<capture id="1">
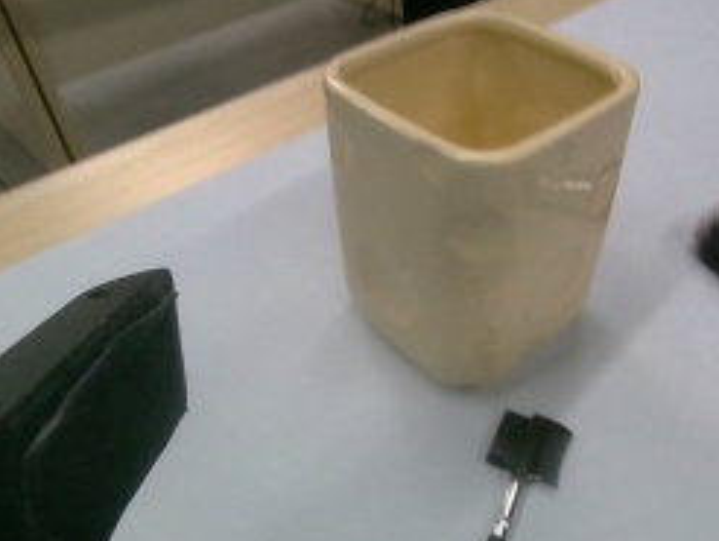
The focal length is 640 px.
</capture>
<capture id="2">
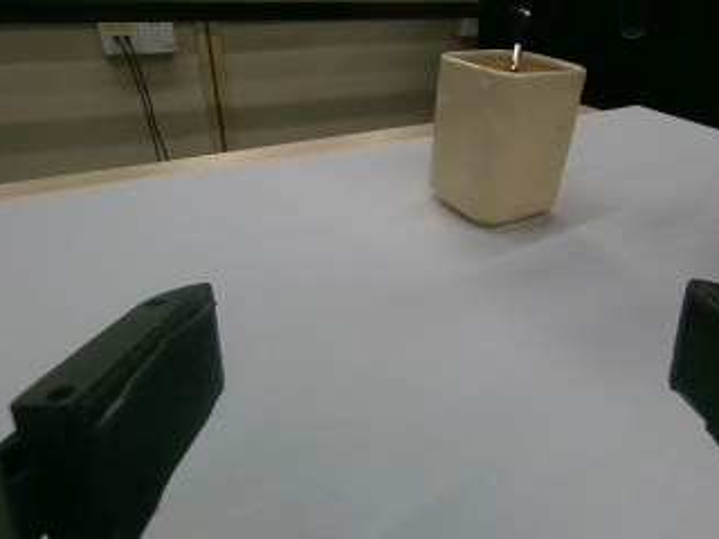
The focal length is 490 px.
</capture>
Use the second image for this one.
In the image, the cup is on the right.
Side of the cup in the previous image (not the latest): right.
